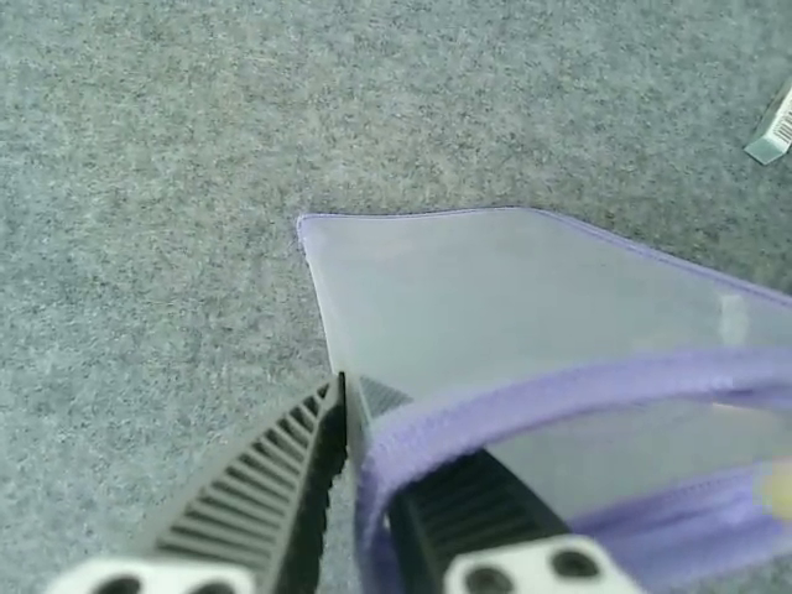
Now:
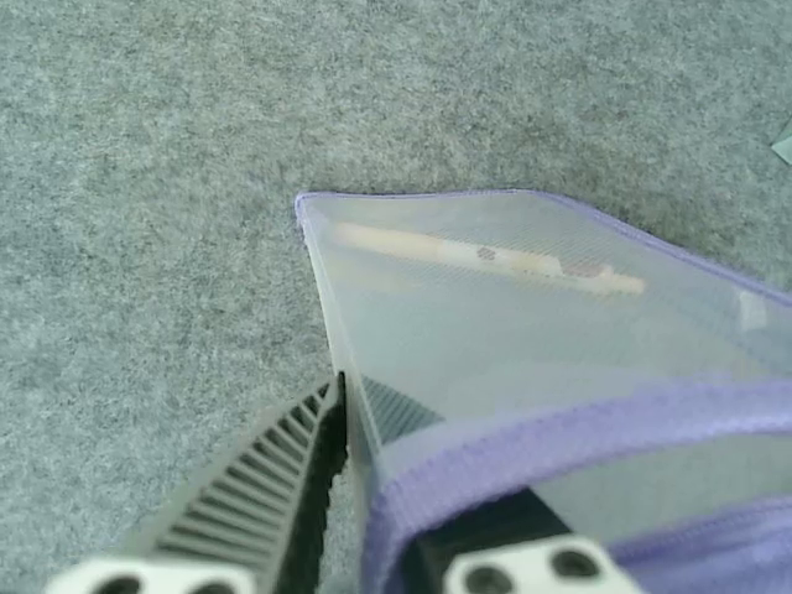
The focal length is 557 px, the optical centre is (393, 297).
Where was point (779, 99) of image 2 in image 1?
[746, 106]
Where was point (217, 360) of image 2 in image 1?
[226, 377]
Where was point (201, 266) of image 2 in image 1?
[208, 287]
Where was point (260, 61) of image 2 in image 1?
[258, 97]
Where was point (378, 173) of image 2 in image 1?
[373, 193]
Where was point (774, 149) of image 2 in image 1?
[747, 150]
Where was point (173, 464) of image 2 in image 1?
[185, 482]
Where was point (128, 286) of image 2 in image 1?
[139, 310]
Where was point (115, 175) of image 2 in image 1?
[126, 206]
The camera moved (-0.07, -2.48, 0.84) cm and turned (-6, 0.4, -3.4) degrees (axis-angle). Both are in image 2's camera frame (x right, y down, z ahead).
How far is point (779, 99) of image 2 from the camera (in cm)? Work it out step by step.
Match in image 1: (746, 106)
Lens distortion: small
Corrected for the turn = (746, 106) rotated by (6, -0.4, 3.4) degrees = (768, 62)
Disparity in y = 62 - 99 = -37 px
Pixels from centre = 62 - 297 = -235 px
Depth = (focal length * move down - pixels from centre * move ahead) / disparity = (557 * (-2.48) - (-235) * 0.84) / (-37) = (-1381.36 - (-197.4)) / (-37) = -1183.96 / (-37) = 32.0 cm
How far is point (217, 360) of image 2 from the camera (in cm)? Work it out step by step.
Match in image 1: (226, 377)
Lens distortion: small
Corrected for the turn = (226, 377) rotated by (6, -0.4, 3.4) degrees = (220, 308)
Disparity in y = 308 - 360 = -52 px
Pixels from centre = 308 - 297 = 11 px
Depth = (focal length * move down - pixels from centre * move ahead) / disparity = (557 * (-2.48) - 11 * 0.84) / (-52) = (-1381.36 - 9.24) / (-52) = -1390.6 / (-52) = 26.7 cm
